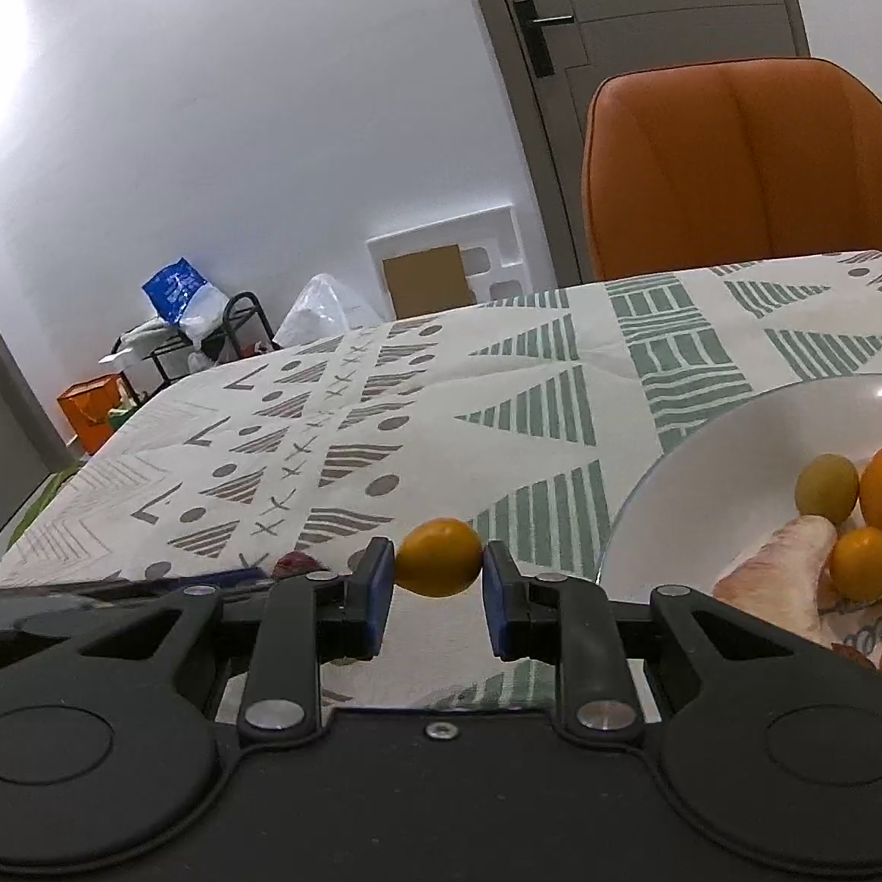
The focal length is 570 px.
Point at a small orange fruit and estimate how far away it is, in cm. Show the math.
Location: (440, 553)
Opposite edges: (437, 597), (439, 518)
Apparent span = √((439 − 437)² + (597 − 518)²) = 79 px
True span ≈ 2.0 cm
Distance from the camera = focal length × true span ÷ apparent span = 570 × 2.0 ÷ 79 = 14.4 cm
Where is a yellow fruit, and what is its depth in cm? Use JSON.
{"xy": [827, 485], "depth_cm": 16.7}
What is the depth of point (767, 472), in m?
0.187
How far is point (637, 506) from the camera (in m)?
0.177
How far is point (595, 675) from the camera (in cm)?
6.5
